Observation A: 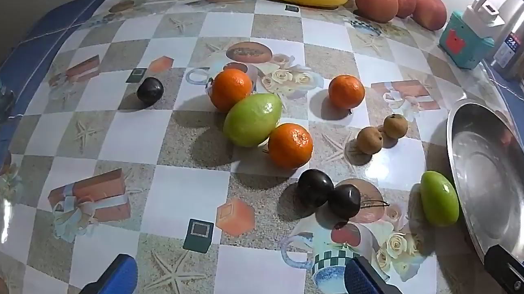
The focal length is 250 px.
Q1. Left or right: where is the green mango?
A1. right

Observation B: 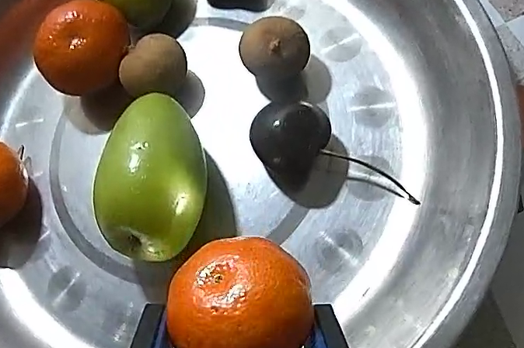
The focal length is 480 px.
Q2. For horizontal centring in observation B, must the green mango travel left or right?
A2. right

